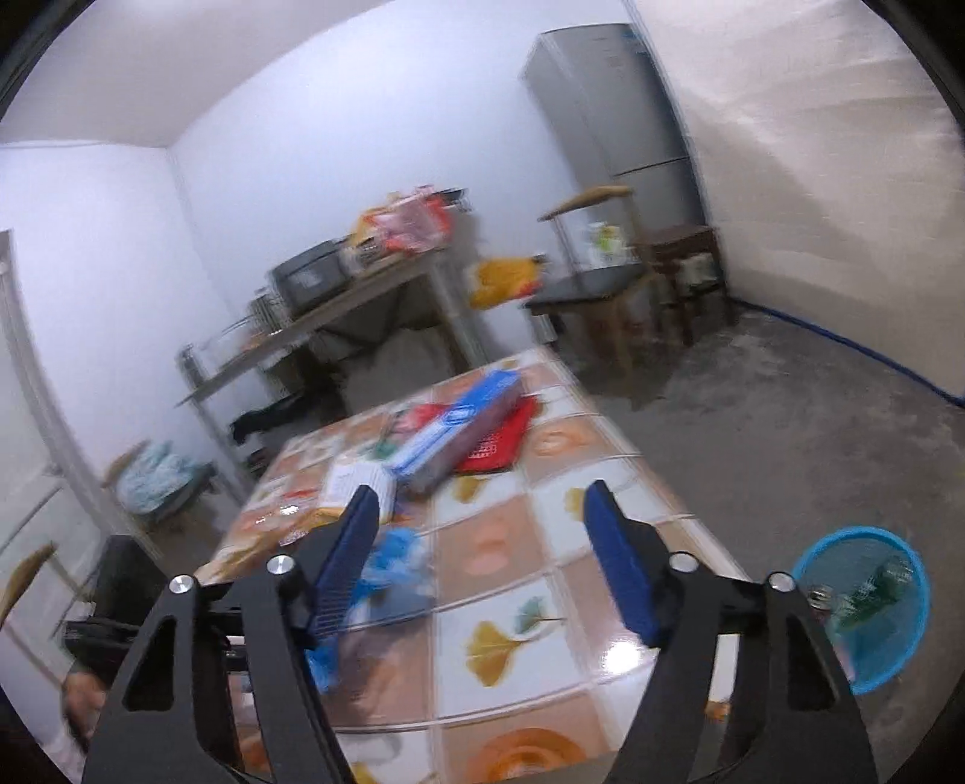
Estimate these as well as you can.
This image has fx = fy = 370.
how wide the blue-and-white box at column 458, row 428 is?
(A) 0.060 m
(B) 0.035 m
A
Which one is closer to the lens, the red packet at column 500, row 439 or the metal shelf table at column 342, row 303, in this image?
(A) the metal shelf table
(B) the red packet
B
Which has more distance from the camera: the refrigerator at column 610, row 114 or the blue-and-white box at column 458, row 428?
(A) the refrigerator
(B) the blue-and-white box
A
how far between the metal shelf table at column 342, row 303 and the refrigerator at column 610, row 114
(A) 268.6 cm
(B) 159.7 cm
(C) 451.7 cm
B
